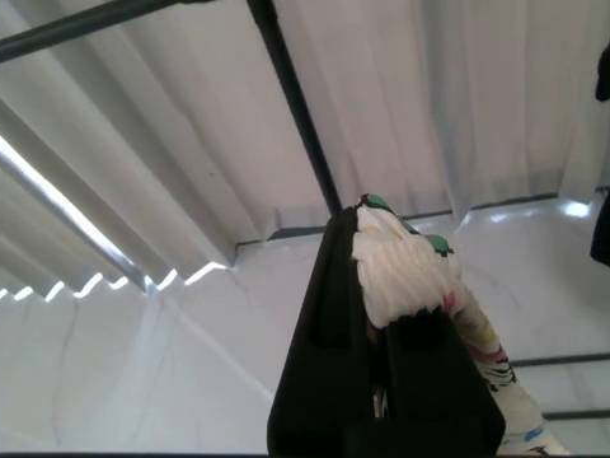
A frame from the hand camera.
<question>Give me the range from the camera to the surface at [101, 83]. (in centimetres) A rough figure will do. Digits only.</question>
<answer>115</answer>
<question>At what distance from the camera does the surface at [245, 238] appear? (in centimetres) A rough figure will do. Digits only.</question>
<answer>172</answer>
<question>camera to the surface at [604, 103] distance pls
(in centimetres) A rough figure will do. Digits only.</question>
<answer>111</answer>
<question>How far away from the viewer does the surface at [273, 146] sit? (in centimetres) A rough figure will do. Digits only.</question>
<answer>135</answer>
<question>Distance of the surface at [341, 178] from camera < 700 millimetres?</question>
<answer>No</answer>
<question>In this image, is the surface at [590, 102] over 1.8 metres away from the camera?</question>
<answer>No</answer>
